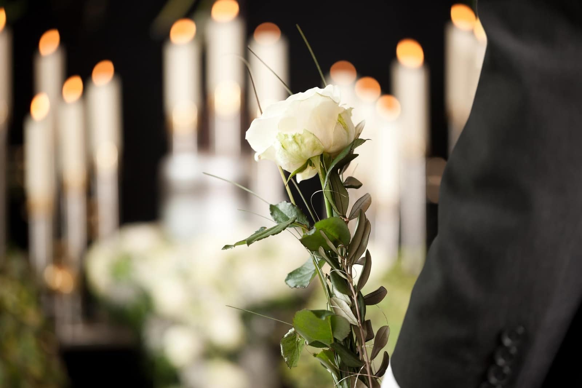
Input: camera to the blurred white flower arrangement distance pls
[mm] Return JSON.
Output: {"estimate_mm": 1662}
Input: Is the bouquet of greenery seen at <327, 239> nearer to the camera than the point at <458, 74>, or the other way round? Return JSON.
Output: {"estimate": "bouquet of greenery seen at <327, 239>"}
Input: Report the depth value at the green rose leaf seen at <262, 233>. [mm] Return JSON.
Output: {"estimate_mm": 612}
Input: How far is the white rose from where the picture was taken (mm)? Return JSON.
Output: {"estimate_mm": 613}
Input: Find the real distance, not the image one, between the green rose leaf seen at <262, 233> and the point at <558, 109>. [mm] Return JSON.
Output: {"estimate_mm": 224}
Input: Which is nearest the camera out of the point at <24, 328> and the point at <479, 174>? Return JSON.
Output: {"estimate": "point at <479, 174>"}
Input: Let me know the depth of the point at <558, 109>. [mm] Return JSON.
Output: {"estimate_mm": 566}
